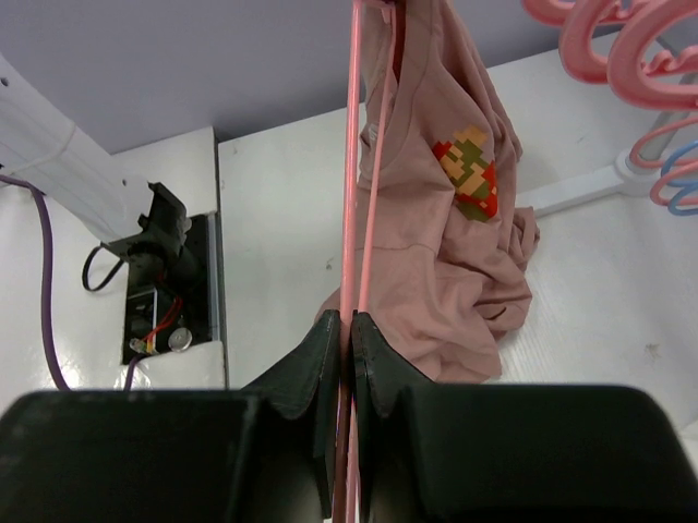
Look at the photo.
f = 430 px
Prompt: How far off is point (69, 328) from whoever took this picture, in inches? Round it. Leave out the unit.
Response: 22

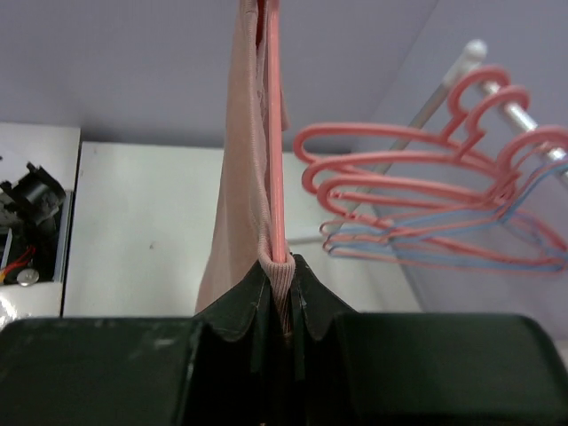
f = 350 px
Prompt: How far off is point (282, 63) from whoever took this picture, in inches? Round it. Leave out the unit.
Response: 31

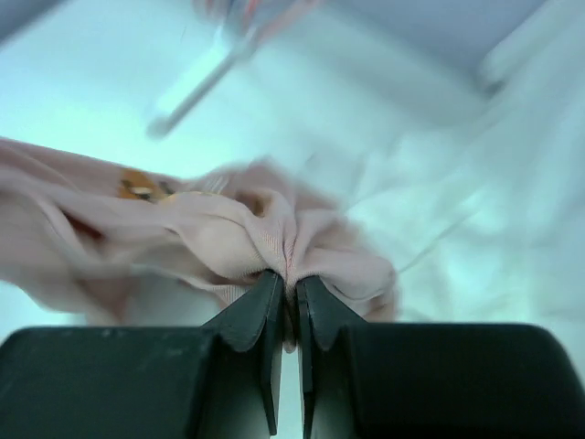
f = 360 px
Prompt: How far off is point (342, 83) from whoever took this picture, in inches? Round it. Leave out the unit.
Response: 21

